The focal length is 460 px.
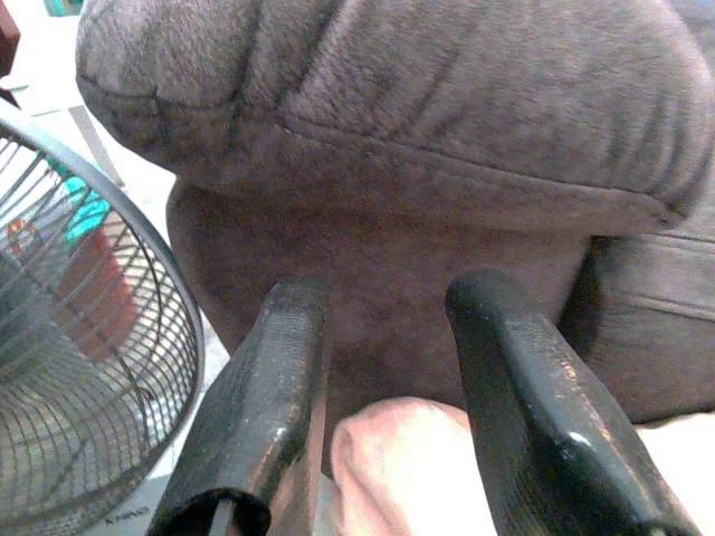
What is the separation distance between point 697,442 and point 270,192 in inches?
11.97

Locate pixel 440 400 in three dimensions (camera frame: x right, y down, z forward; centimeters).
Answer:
(5.7, 9.8, 31.9)

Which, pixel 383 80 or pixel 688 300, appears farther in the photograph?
pixel 688 300

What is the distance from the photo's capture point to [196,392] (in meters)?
0.29

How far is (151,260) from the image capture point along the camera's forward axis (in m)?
0.25

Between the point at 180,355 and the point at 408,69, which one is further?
the point at 180,355

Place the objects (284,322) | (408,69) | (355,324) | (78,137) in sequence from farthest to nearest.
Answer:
1. (78,137)
2. (355,324)
3. (408,69)
4. (284,322)

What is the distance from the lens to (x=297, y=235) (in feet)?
0.71

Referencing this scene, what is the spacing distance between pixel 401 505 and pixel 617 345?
16.1 centimetres

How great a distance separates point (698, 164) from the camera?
0.565 feet

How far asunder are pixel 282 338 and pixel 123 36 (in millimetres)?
112

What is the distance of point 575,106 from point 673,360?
208mm

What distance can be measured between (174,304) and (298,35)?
0.19 meters

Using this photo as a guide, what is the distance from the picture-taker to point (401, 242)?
220 millimetres

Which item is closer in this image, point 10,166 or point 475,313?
point 475,313

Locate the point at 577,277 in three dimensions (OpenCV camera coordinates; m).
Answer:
(0.128, 0.009, 0.265)

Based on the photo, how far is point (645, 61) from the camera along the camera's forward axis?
5.81 inches

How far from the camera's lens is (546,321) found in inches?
2.90

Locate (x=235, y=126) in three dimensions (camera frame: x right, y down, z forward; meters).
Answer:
(-0.038, -0.041, 0.137)

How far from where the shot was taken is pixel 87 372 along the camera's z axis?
294mm

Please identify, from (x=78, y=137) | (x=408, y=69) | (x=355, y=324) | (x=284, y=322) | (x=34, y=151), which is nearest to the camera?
(x=284, y=322)

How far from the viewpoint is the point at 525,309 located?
75 millimetres

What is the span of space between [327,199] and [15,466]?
30.1 centimetres
